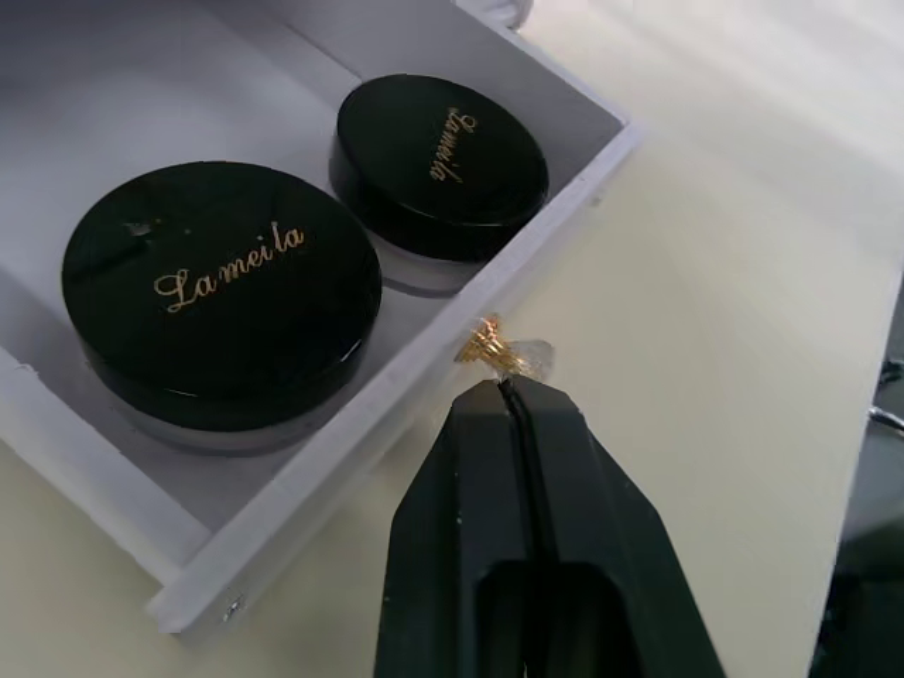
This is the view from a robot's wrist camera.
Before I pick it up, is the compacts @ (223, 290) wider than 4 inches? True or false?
false
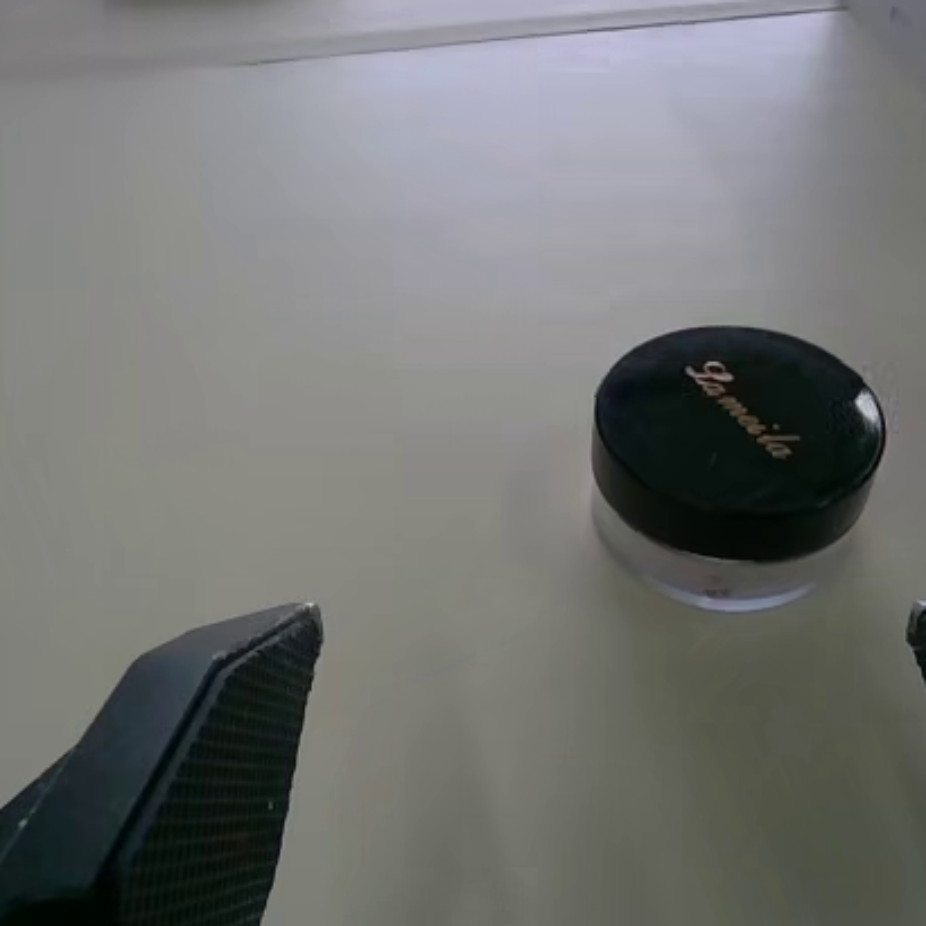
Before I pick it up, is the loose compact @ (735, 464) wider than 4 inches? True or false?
false
